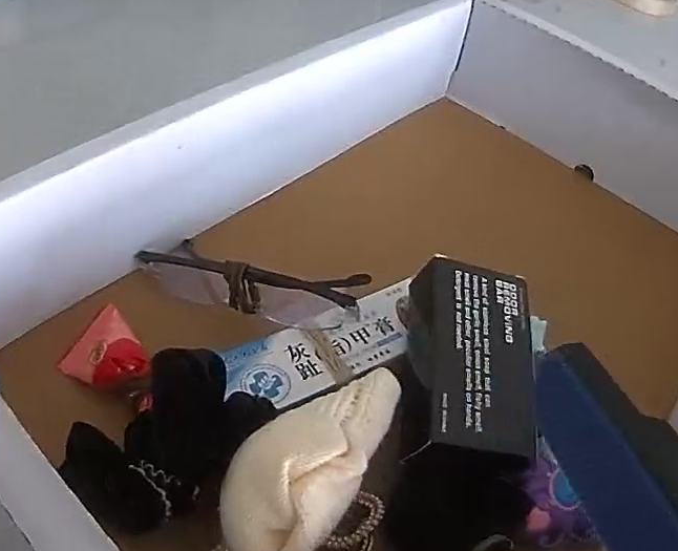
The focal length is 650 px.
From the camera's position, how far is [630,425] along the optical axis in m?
0.083

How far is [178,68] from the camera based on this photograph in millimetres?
1544

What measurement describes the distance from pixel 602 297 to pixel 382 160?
18.8 cm

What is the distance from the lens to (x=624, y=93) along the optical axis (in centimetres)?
46.5

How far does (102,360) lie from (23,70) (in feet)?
4.668

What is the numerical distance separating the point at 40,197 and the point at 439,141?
0.328m

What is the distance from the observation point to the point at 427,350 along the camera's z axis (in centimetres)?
30.8

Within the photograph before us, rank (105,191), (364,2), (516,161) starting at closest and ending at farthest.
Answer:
1. (105,191)
2. (516,161)
3. (364,2)

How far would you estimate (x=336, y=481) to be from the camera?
0.707 ft

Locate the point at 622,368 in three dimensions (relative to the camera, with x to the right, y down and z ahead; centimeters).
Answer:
(17.6, 6.3, 37.1)

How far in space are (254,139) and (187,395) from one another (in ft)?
0.596

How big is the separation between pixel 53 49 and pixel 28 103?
0.853 ft

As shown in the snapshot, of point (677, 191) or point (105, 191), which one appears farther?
point (677, 191)

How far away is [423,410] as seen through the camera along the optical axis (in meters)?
0.292

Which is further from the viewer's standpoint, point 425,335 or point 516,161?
point 516,161

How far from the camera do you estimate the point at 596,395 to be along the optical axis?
9.0 centimetres

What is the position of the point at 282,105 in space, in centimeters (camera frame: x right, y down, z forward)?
(-3.2, -9.9, 36.8)

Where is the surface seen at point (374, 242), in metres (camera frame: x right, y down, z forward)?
(0.022, -0.020, 0.408)

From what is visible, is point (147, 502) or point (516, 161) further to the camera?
point (516, 161)

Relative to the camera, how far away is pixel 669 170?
47.1cm

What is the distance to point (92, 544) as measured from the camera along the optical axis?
15.1 cm

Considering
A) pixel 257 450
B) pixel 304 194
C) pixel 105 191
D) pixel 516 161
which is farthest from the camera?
pixel 516 161

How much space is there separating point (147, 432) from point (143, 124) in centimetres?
15.0
